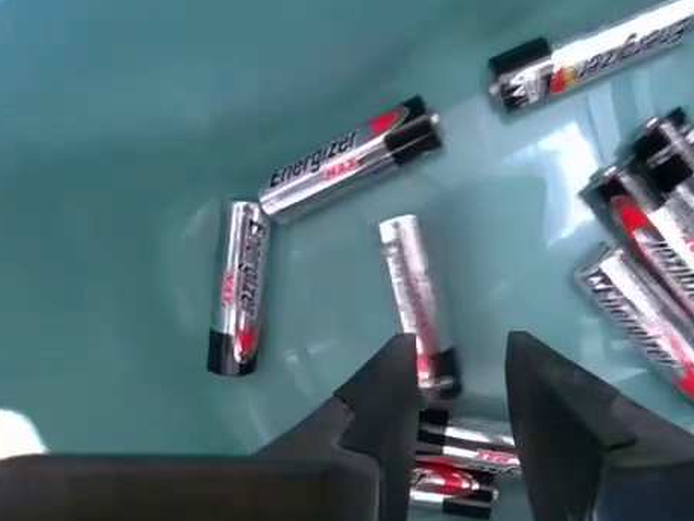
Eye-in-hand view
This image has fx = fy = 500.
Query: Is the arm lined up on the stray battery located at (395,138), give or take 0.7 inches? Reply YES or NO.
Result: NO
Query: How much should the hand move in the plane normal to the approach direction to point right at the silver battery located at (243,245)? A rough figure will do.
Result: 2 inches to the left / 1 inch up
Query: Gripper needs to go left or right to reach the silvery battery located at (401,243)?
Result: Left
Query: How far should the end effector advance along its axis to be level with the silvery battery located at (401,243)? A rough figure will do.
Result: 1 inch
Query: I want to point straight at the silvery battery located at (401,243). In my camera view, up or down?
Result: Up
